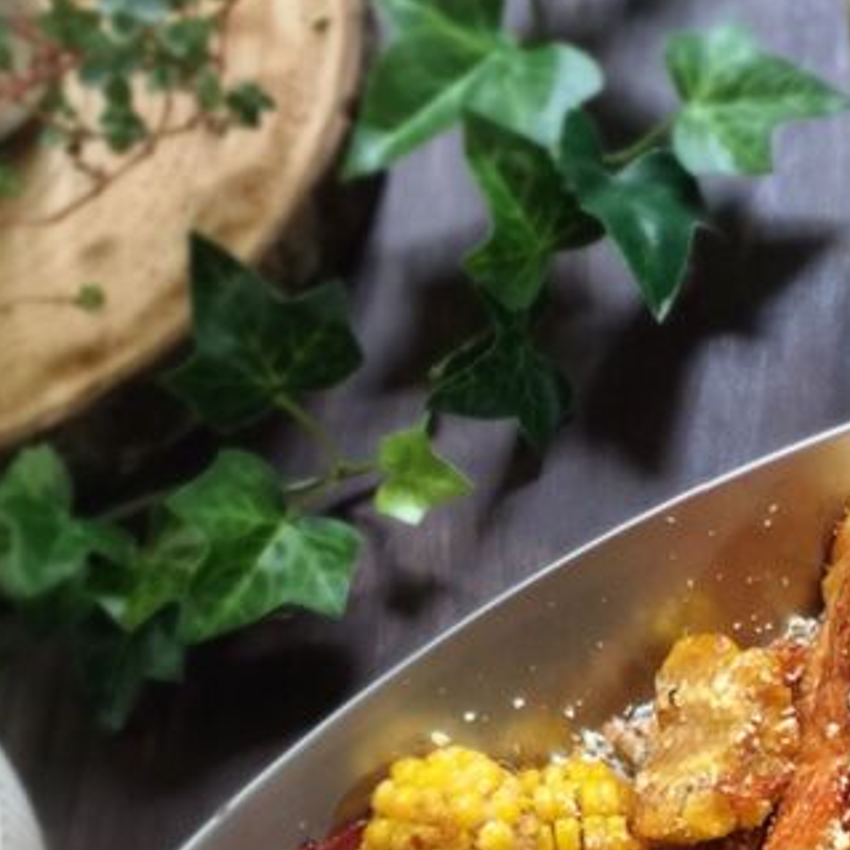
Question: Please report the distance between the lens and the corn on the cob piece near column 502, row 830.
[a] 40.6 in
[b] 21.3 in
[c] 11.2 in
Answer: b

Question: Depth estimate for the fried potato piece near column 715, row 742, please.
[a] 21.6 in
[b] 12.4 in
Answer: a

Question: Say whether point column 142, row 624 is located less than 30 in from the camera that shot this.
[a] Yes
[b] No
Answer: a

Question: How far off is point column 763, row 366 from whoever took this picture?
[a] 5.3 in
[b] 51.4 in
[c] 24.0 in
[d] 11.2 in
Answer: c

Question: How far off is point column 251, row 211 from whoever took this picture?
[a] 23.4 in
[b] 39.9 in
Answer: a

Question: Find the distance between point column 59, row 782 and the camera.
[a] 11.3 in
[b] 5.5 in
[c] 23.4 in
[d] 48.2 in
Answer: c

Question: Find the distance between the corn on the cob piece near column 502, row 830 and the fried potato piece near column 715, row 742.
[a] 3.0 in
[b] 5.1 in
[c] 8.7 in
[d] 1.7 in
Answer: d

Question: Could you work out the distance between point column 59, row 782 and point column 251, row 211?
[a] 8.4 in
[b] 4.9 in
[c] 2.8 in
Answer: b

